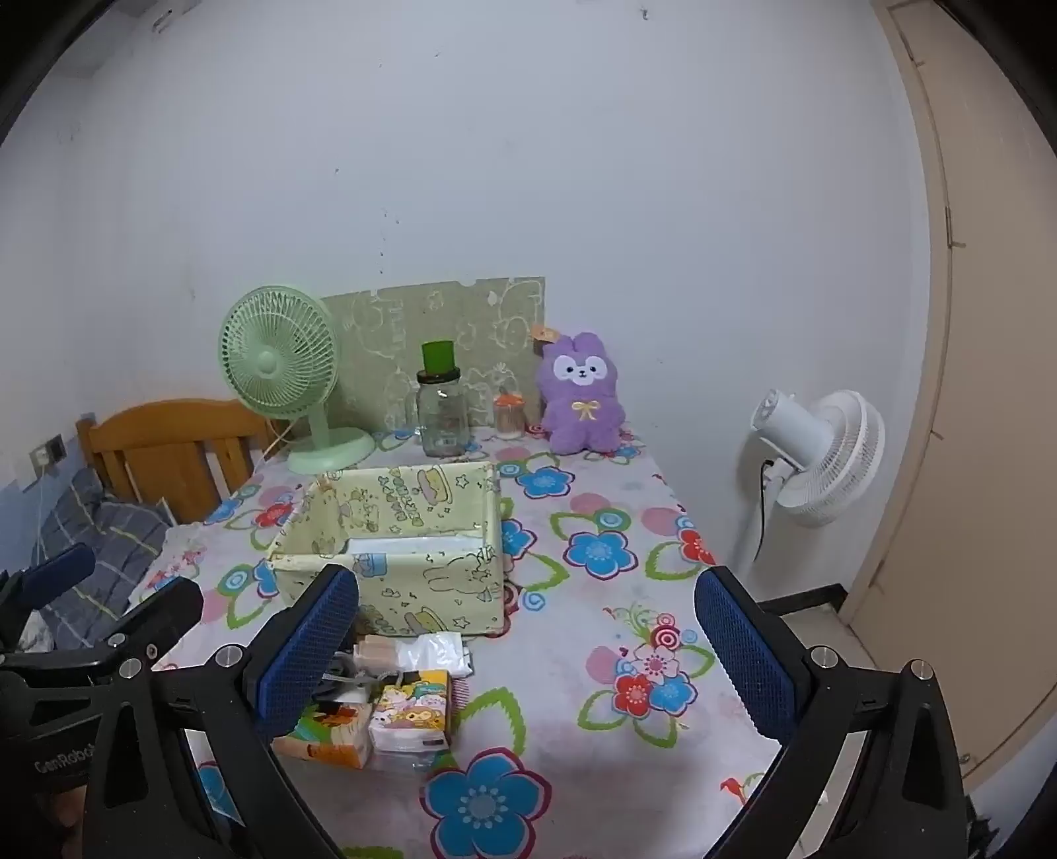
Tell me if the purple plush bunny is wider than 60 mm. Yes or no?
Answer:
Yes.
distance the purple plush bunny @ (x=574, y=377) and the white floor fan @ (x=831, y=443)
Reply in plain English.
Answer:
Somewhere around 501 mm.
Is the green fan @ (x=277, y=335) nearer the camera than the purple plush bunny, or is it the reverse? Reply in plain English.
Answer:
Going with the green fan.
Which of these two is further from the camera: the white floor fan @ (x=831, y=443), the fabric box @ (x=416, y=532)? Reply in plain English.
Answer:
I'd go with the white floor fan.
